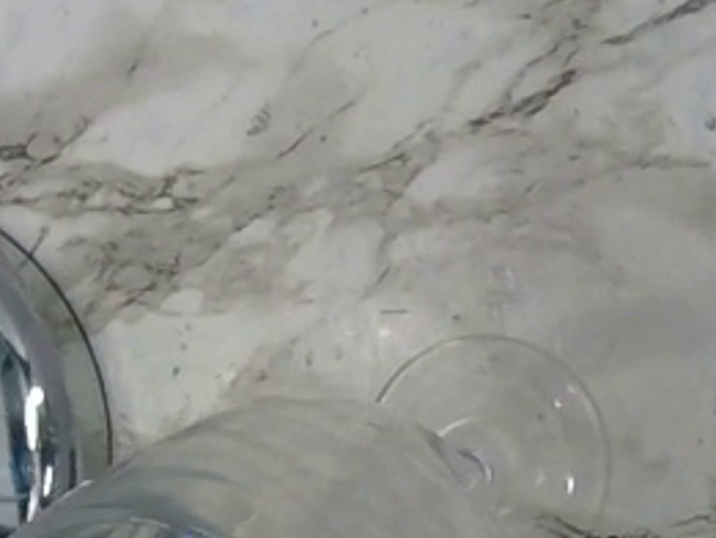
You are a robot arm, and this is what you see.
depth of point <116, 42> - 33.1cm
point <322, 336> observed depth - 31.0cm
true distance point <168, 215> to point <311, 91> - 5.6cm
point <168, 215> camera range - 32.6cm
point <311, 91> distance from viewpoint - 31.0cm
